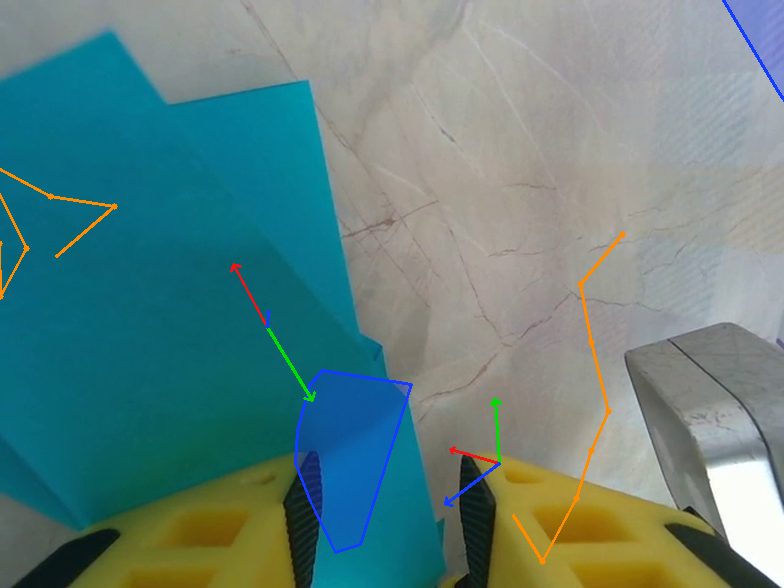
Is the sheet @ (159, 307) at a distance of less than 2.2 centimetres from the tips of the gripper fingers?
No.
